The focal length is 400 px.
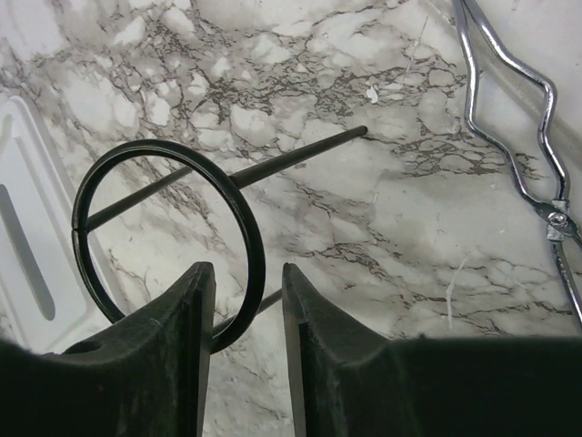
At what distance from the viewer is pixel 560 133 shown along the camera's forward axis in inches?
7.22

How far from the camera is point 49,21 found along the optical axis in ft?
1.21

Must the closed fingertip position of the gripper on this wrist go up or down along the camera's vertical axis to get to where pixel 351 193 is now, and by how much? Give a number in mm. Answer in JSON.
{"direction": "up", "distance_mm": 34}

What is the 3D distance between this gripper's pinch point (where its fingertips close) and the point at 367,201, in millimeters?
108

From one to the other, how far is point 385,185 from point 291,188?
61 millimetres

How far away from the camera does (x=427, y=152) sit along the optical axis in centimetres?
21.2

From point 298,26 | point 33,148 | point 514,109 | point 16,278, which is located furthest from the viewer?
point 16,278

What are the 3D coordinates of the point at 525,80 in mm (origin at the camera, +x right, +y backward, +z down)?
(107, -187, -63)

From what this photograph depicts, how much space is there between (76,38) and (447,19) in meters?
0.32

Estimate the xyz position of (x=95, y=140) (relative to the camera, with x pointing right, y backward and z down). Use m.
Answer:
(-0.183, -0.355, -0.073)

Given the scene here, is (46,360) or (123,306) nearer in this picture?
(46,360)

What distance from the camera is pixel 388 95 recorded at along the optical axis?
0.22 m

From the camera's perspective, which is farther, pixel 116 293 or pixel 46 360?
pixel 116 293

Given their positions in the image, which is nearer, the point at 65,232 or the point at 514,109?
the point at 514,109

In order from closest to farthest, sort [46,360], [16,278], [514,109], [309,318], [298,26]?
[46,360]
[309,318]
[514,109]
[298,26]
[16,278]

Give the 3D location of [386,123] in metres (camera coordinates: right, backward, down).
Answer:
(0.052, -0.221, -0.052)

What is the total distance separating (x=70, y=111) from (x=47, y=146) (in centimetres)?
4.8

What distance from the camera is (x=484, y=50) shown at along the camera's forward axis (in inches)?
7.63

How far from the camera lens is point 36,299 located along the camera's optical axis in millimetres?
420

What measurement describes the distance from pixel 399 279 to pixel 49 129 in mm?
375

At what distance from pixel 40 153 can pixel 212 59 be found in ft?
0.76

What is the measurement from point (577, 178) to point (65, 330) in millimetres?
444

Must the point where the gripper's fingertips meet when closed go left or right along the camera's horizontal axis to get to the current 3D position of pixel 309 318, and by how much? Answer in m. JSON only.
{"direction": "right", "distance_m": 0.021}

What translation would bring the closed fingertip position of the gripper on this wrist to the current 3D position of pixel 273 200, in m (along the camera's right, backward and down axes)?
(0.004, -0.116, -0.032)

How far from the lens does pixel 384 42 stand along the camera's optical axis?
21.6 centimetres

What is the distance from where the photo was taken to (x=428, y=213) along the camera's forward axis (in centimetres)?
21.6

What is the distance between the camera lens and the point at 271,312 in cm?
27.6
